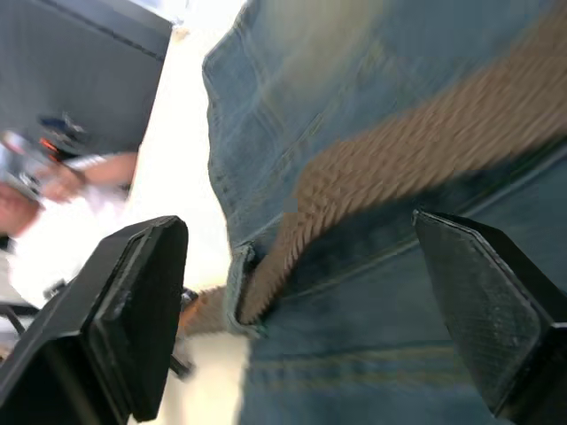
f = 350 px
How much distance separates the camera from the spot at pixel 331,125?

Estimated at 8.0 in.

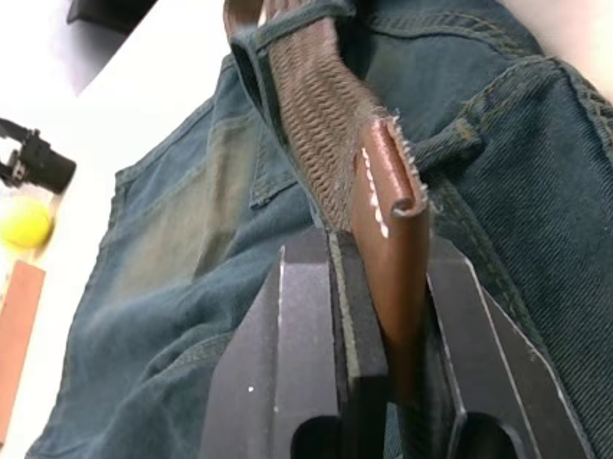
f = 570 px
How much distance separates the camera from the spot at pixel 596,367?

Estimated at 5.3 in.

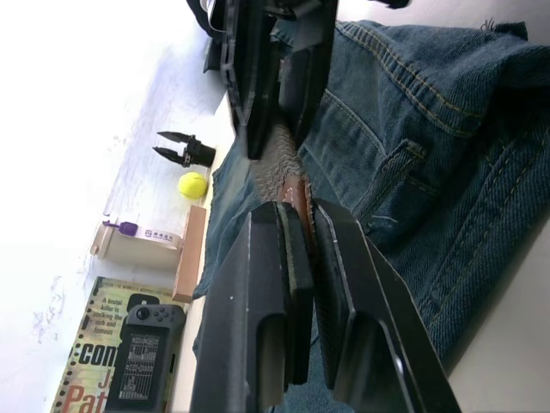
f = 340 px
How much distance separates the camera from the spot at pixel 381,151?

Estimated at 7.1 in.

